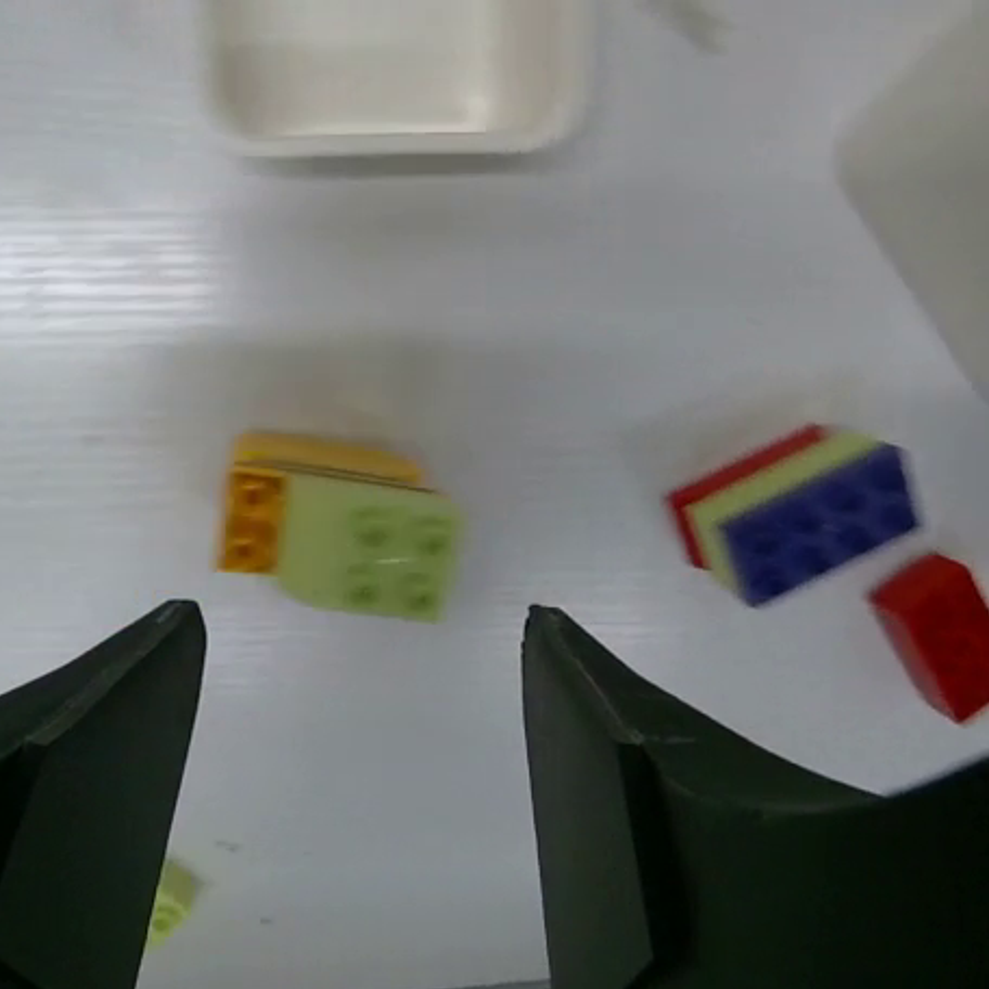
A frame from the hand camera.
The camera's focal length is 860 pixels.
Input: The narrow white container at 306,76 is where the red lego at 807,434 has to end up. Which way does it move, left or right?
Output: left
Input: Hey, in this wrist-cam shot, is the narrow white container at 306,76 down or up from the red lego at 807,434?
Output: up
Input: To be placed on the lime green lego at 365,547, does the narrow white container at 306,76 have to go down or up in the frame?
Output: down
Input: In image coordinates, is the lime green lego at 365,547 located right or left of the red lego at 807,434?
Output: left
